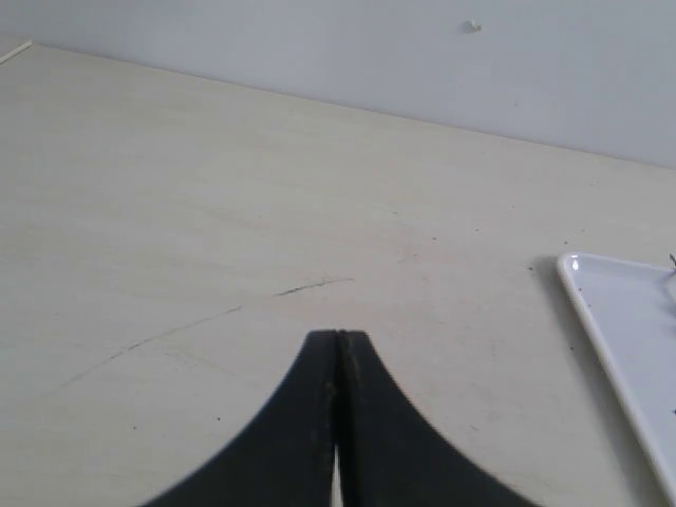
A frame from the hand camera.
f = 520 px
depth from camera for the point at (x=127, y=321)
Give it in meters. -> about 0.323 m
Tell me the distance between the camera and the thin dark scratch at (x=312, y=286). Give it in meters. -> about 0.379 m
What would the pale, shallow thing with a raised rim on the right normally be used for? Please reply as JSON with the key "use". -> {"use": "holding or carrying items"}
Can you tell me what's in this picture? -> A pale wooden-looking tabletop with some dark marks and specks stands against a light wall, with a white tray partly in view on the right and a dark gripper reaching in from the bottom.
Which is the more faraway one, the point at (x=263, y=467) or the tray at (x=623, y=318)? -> the tray at (x=623, y=318)
